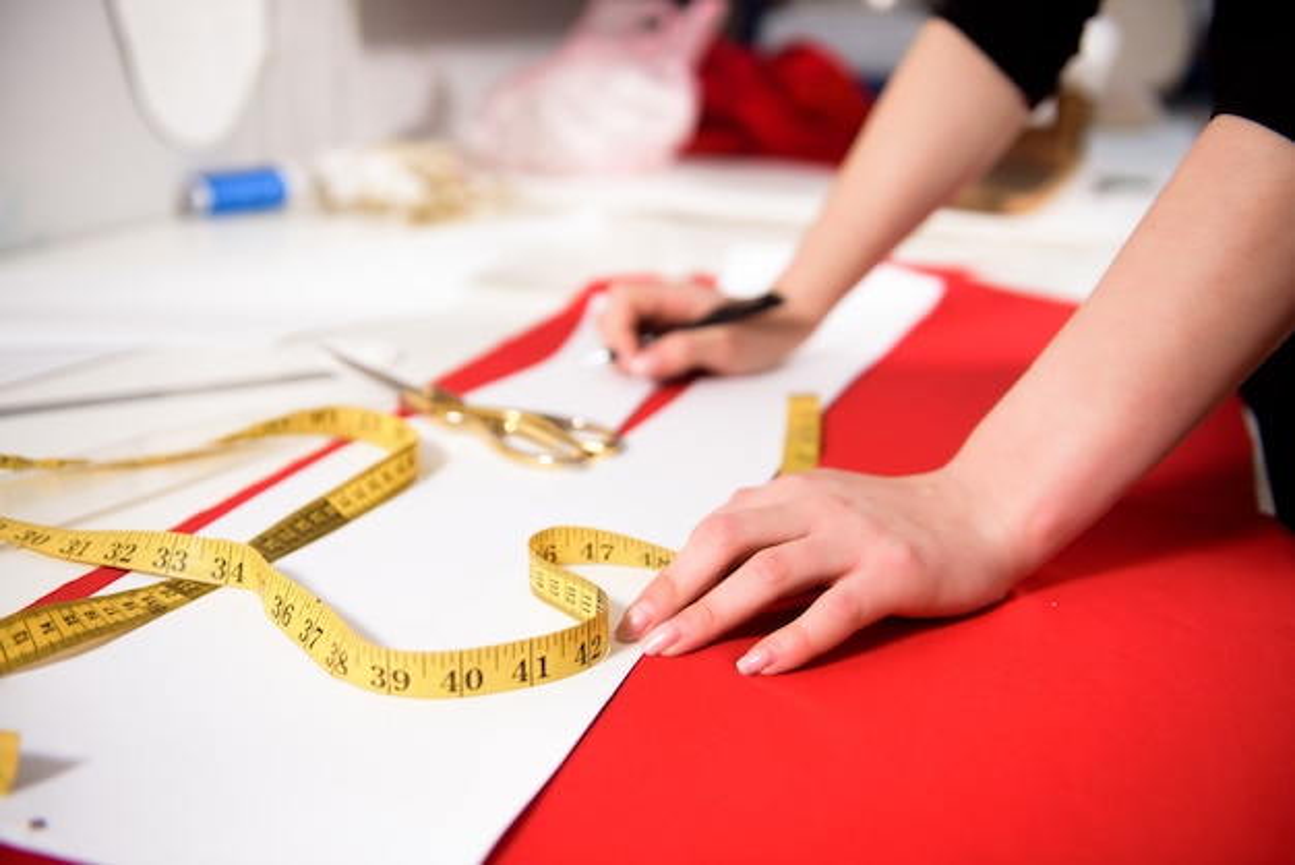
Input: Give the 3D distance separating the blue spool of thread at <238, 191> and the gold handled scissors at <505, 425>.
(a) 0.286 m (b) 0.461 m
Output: (b) 0.461 m
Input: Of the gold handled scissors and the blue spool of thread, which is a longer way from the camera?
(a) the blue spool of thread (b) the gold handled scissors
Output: (a) the blue spool of thread
